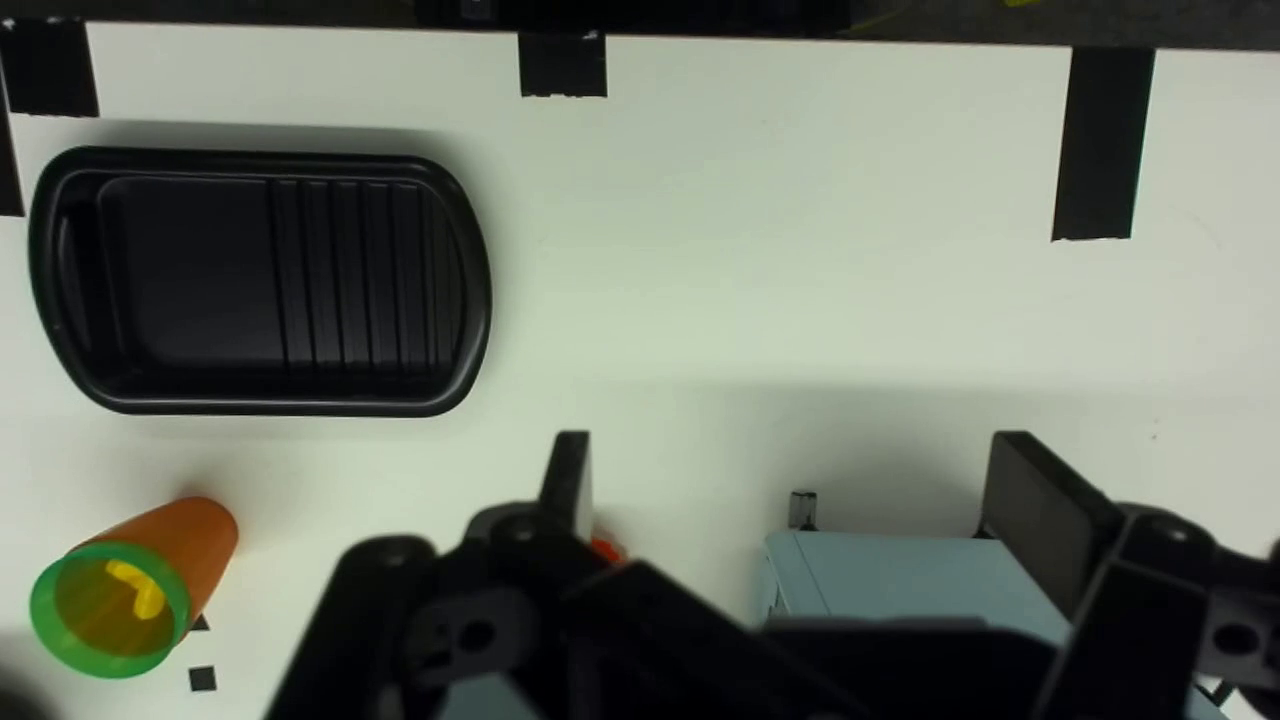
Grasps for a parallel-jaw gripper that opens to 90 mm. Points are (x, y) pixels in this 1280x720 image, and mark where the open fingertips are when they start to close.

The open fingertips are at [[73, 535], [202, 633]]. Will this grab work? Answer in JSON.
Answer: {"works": true}

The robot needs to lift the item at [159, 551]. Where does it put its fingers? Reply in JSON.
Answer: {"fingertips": [[77, 531], [201, 634]]}

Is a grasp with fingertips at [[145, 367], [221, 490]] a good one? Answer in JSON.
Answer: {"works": false, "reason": "off_balance"}

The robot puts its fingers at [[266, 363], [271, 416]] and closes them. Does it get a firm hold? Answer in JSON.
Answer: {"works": true}

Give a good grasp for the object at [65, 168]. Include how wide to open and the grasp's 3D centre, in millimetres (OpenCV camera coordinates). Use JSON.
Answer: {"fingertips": [[288, 354], [295, 420]], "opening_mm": 43, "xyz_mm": [-219, 16, 457]}

